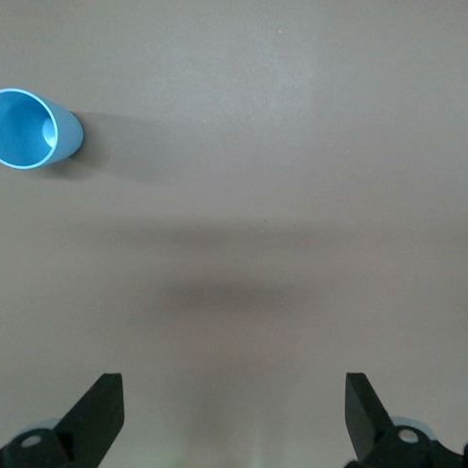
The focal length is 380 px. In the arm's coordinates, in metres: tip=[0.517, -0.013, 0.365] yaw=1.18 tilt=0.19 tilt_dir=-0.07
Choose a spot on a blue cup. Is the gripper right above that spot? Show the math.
Blue cup: at (27, 132)
Spot straight below the gripper: (235, 212)
Gap right in the image ≈ -0.246 m
Gap up in the image ≈ 0.113 m
Image right, in the arm's axes = (cos(yaw), sin(yaw)) = (cos(1.18), sin(1.18)) = (0.381, 0.925)
Image up, in the arm's axes = (-sin(yaw), cos(yaw)) = (-0.925, 0.381)
Move = gap right · image right + gap up · image up = -0.246 · (0.381, 0.925) + 0.113 · (-0.925, 0.381) = (-0.198, -0.184) m
Goal = tip + move = (0.517, -0.013) + (-0.198, -0.184) = (0.319, -0.197) m
Distance to move = √((-0.198)² + (-0.184)²) = 0.270 m
Lined up (within 0.02 m)? 0.270 ≥ 0.02, so no
